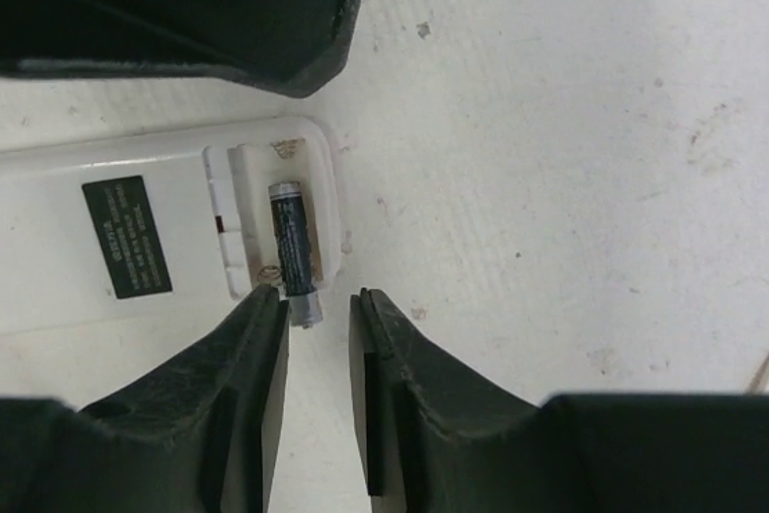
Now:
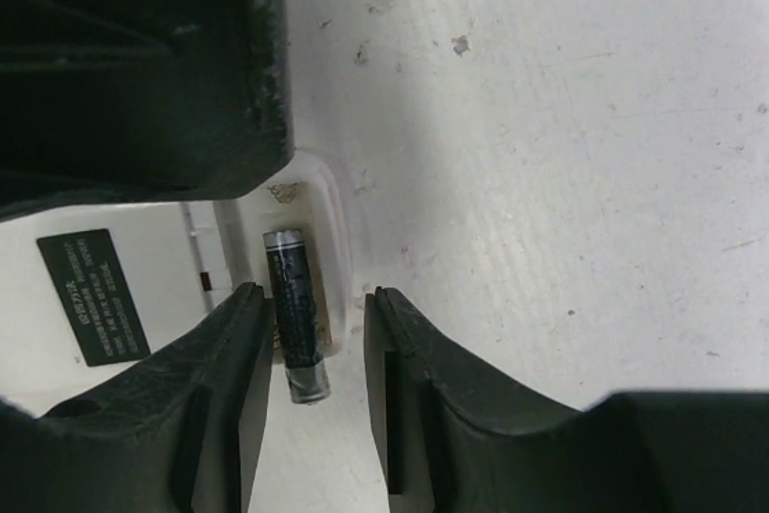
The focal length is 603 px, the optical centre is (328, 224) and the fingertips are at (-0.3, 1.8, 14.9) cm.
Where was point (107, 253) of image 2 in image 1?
[140, 197]
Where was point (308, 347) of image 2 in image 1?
[305, 278]
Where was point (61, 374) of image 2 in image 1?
[94, 306]
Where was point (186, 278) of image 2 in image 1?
[204, 220]
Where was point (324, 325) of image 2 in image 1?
[317, 264]
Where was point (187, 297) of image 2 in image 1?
[204, 238]
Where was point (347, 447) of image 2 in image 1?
[332, 382]
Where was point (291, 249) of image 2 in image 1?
[291, 198]
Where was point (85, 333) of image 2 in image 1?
[116, 269]
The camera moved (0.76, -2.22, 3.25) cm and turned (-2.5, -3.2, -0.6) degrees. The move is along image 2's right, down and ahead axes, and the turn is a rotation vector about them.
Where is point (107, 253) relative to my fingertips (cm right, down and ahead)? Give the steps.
Same point in image 1: (140, 197)
Lens distortion: small
With the camera's turn undone = (140, 197) rotated by (2.5, 3.2, 0.6) degrees = (176, 169)
Shift in y = 169 − 253 = -84 px
Pixels from centre = 169 − 224 = -55 px
Depth = (focal length × move down − pixels from centre × move ahead) ÷ shift = (603 × (-2.22) − (-55) × 3.25) ÷ (-84) = (-1338.66 − (-178.75)) ÷ (-84) = -1159.91 ÷ (-84) = 13.8 cm
Right of the camera = (x − centre x) × depth ÷ focal length = (107 − 328) × 13.8 ÷ 603 = -5.1 cm
Down from the camera = (y − centre y) × depth ÷ focal length = (253 − 224) × 13.8 ÷ 603 = 0.7 cm
From the fingertips = (right, down, depth) − fingertips = (-5.1, 0.7, 13.8) − (-0.3, 1.8, 14.9) = (-4.8, -1.1, -1.1) cm
Between the fingers? maybe
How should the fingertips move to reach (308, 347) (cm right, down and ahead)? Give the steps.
Same point in image 1: (305, 278)
Lens distortion: small
With the camera's turn undone = (305, 278) rotated by (2.5, 3.2, 0.6) degrees = (338, 251)
Shift in y = 251 − 347 = -96 px
Pixels from centre = 251 − 224 = 27 px
Depth = (focal length × move down − pixels from centre × move ahead) ÷ shift = (603 × (-2.22) − 27 × 3.25) ÷ (-96) = (-1338.66 − 87.75) ÷ (-96) = -1426.41 ÷ (-96) = 14.9 cm
Right of the camera = (x − centre x) × depth ÷ focal length = (308 − 328) × 14.9 ÷ 603 = -0.5 cm
Down from the camera = (y − centre y) × depth ÷ focal length = (347 − 224) × 14.9 ÷ 603 = 3.0 cm
From the fingertips = (right, down, depth) − fingertips = (-0.5, 3.0, 14.9) − (-0.3, 1.8, 14.9) = (-0.2, 1.2, 0.0) cm
Between the fingers? yes
